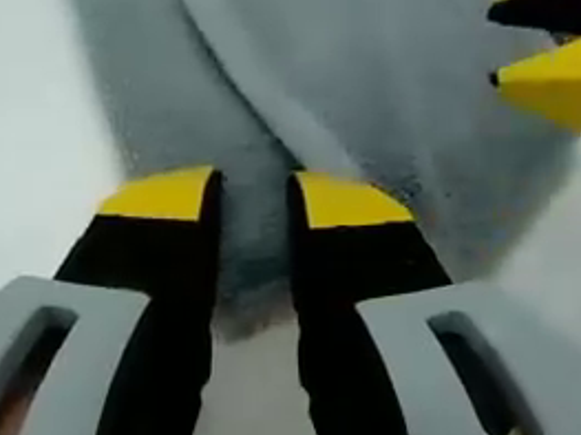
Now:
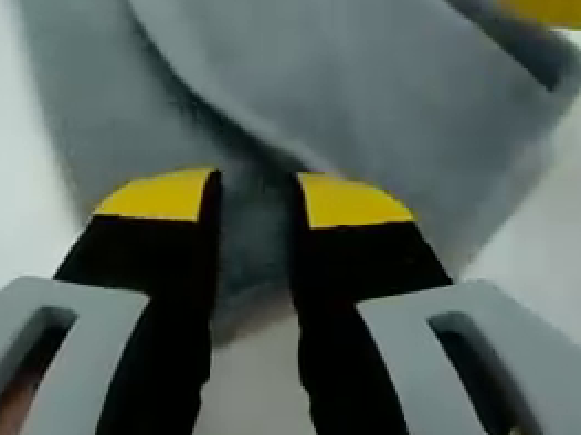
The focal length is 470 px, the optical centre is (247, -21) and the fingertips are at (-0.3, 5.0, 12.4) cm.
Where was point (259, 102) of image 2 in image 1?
[304, 95]
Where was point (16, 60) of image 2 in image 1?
[67, 44]
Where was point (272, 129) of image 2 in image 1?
[309, 123]
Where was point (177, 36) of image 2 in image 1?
[224, 25]
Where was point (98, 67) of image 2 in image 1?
[151, 53]
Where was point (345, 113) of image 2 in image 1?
[393, 106]
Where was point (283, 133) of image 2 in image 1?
[319, 128]
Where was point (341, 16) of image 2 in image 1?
[388, 5]
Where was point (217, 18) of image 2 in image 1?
[265, 7]
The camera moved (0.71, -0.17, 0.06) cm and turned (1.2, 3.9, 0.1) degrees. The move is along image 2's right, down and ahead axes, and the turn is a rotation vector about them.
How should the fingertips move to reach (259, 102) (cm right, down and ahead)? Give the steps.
Match in image 1: (304, 95)
Lens distortion: too large to triangulate
Depth ≈ 14.6 cm
Right of the camera = (x − centre x) × depth ÷ focal length = (259 − 247) × 14.6 ÷ 470 = 0.4 cm
Down from the camera = (y − centre y) × depth ÷ focal length = (102 − (-21)) × 14.6 ÷ 470 = 3.8 cm
From the fingertips = (right, down, depth) − fingertips = (0.4, 3.8, 14.6) − (-0.3, 5.0, 12.4) = (0.7, -1.2, 2.2) cm
Is that point where the fingertips would close? no
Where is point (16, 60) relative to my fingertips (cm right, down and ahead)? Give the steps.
Match in image 1: (67, 44)
Lens distortion: too large to triangulate
Depth ≈ 14.7 cm
Right of the camera ≈ -8.0 cm
Down from the camera ≈ 2.8 cm
From the fingertips = (right, down, depth) − fingertips = (-8.0, 2.8, 14.7) − (-0.3, 5.0, 12.4) = (-7.7, -2.2, 2.3) cm
Is that point where the fingertips would close? no
